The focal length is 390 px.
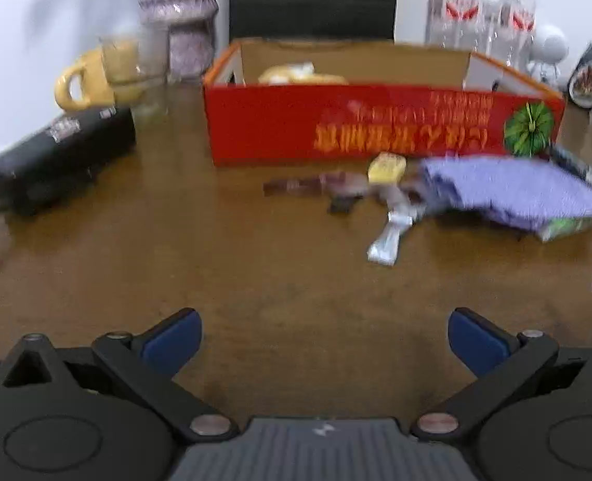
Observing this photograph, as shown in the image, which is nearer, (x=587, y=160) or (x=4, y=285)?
(x=4, y=285)

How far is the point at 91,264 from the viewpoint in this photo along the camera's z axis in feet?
0.724

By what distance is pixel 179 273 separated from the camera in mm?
216

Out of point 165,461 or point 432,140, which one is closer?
point 165,461

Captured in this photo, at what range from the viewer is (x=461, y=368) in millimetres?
160

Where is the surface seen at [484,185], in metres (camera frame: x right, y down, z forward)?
(0.122, -0.035, 0.230)

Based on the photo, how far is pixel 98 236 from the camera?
24.4 cm

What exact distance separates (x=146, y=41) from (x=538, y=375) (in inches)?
16.63

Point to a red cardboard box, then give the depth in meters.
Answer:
(381,124), 0.296 meters

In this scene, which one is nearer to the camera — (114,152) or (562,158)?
(562,158)

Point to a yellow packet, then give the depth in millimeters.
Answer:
[387,167], 292 millimeters

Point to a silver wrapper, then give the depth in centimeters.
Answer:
(391,236), 23.3 centimeters

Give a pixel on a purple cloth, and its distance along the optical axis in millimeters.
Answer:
(516, 189), 230 millimeters

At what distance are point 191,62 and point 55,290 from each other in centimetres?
48.3

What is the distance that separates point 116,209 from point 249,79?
0.957 ft

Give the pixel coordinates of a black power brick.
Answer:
(61, 158)

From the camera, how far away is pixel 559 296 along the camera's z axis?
0.189 meters

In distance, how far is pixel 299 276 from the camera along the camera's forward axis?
0.213 metres

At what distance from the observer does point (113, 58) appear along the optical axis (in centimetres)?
34.7

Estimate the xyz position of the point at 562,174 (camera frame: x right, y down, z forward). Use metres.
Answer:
(0.215, -0.051, 0.258)

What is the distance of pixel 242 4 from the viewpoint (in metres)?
0.496

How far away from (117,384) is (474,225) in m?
0.238

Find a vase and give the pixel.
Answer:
(178, 2)
